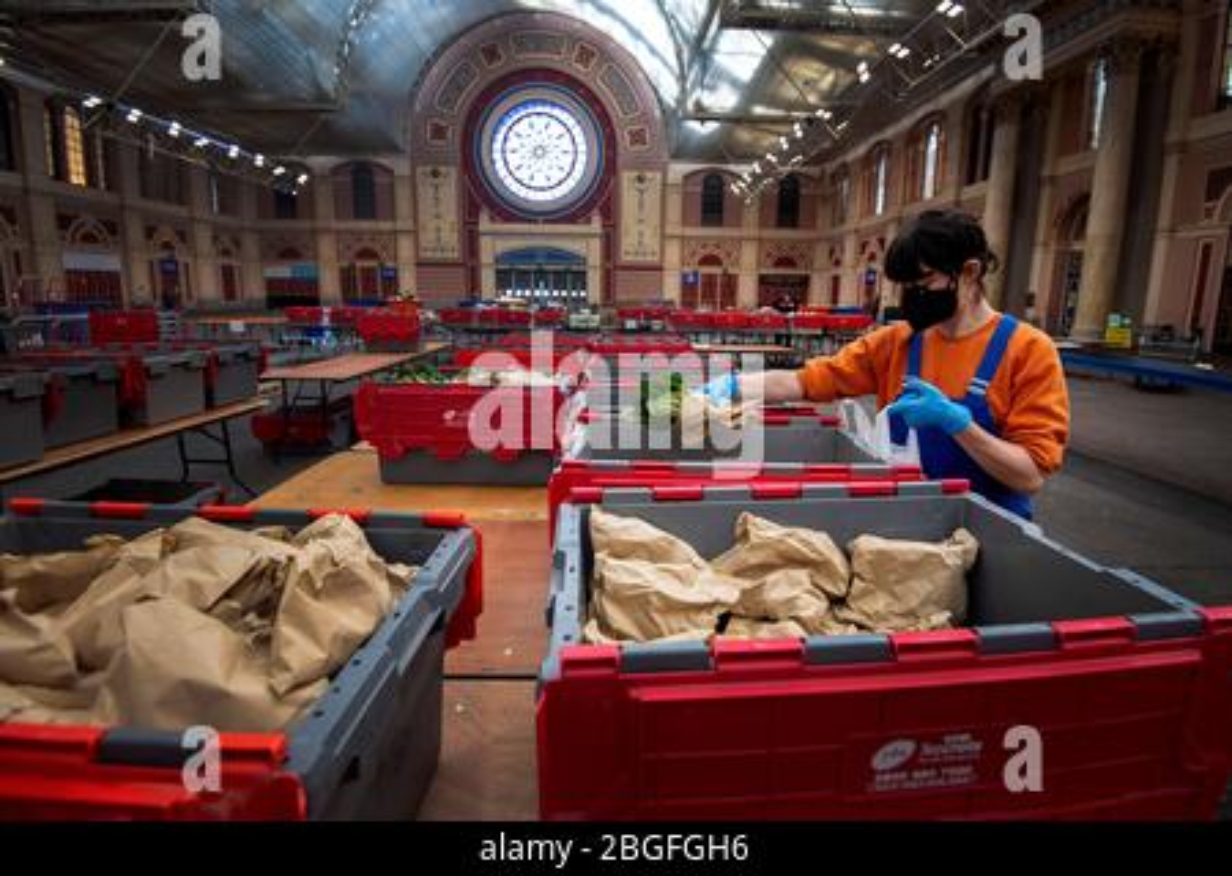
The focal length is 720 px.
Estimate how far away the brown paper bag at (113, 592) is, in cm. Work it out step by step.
Edge pixels: (157, 529), (83, 671)
Actual span ≈ 24.5 cm
Apparent span = √((157 − 83)² + (671 − 529)²) = 160 px
Depth = focal length × actual span ÷ apparent span = 720 × 24.5 ÷ 160 = 110.2 cm
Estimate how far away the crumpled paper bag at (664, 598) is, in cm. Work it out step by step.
Edge pixels: (593, 580), (738, 596)
Actual span ≈ 28.1 cm
Apparent span = √((738 − 593)² + (596 − 580)²) = 146 px
Depth = focal length × actual span ÷ apparent span = 720 × 28.1 ÷ 146 = 138.6 cm
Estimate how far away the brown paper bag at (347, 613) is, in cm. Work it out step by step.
Edge pixels: (384, 559), (275, 689)
Actual span ≈ 27.2 cm
Apparent span = √((384 − 275)² + (689 − 559)²) = 170 px
Depth = focal length × actual span ÷ apparent span = 720 × 27.2 ÷ 170 = 115.2 cm
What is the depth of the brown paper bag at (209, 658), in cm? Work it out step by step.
Edge pixels: (120, 624), (325, 688)
Actual span ≈ 28.5 cm
Apparent span = √((325 − 120)² + (688 − 624)²) = 215 px
Depth = focal length × actual span ÷ apparent span = 720 × 28.5 ÷ 215 = 95.4 cm
